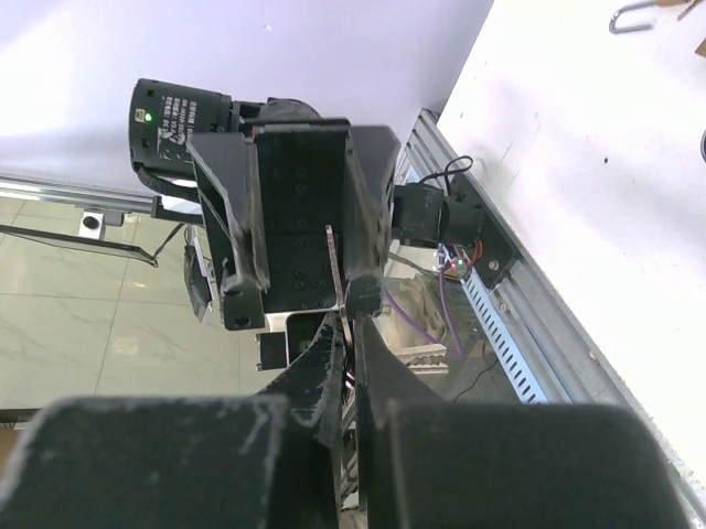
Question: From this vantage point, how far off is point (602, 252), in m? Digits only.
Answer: 0.427

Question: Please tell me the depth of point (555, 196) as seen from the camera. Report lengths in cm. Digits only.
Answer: 49.2

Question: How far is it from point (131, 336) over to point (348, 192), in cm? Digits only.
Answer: 286.1

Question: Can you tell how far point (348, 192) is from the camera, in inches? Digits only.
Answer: 6.4

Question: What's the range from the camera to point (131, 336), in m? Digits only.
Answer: 2.632

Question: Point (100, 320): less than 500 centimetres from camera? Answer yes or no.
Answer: yes

